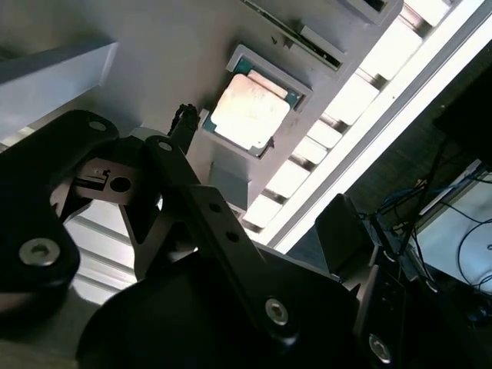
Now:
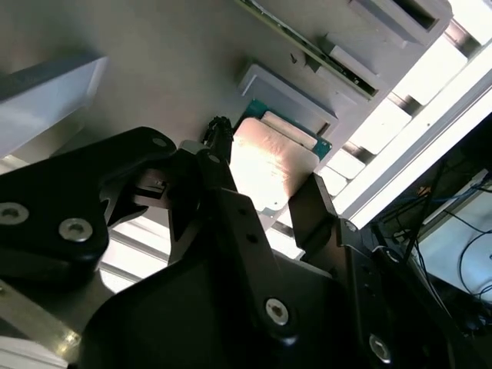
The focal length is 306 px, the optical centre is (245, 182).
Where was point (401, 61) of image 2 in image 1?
[365, 41]
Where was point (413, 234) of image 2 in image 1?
[410, 226]
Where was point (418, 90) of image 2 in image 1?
[384, 67]
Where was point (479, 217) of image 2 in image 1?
[476, 208]
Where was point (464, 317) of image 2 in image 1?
[465, 308]
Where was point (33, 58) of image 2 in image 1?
[56, 45]
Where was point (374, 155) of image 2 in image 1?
[350, 126]
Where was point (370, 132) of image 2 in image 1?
[345, 105]
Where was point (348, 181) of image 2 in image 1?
[328, 150]
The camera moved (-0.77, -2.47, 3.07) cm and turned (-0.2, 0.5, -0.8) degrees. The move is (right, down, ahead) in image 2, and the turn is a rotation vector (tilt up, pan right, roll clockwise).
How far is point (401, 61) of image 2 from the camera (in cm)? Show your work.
In image 1: (365, 41)
Lens distortion: small
Without the rotation = (365, 41) rotated by (0.2, -0.5, 0.8) degrees = (364, 42)
Disparity in x = 364 - 401 = -37 px
Pixels from centre = 364 - 245 = 119 px
Depth = (focal length * move right - pixels from centre * move ahead) / disparity = (306 * (-0.77) - 119 * 3.07) / (-37) = (-235.62 - 365.33) / (-37) = -600.95 / (-37) = 16.2 cm
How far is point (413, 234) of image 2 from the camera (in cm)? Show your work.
In image 1: (410, 226)
Lens distortion: small
Without the rotation = (410, 226) rotated by (0.2, -0.5, 0.8) degrees = (406, 227)
Disparity in x = 406 - 413 = -7 px, too small to triangulate
Depth ≈ 98.7 cm
